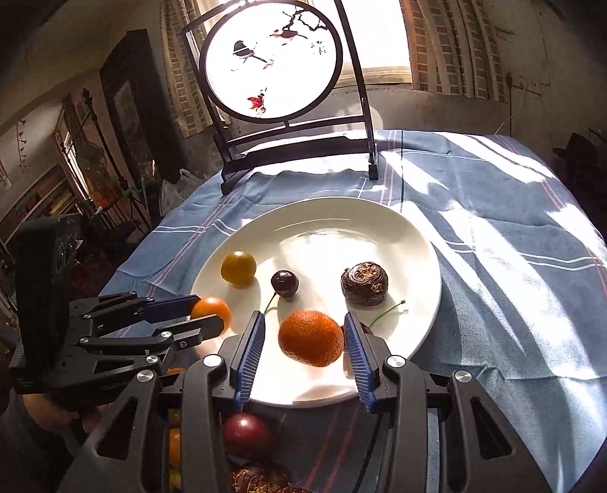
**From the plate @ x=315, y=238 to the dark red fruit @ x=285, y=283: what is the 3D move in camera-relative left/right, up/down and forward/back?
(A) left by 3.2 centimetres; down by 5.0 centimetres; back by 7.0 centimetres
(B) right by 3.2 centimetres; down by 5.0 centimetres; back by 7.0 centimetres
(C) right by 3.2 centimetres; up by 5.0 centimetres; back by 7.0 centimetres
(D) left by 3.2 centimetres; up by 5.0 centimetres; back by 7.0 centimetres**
A

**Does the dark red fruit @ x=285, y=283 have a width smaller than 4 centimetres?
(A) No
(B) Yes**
B

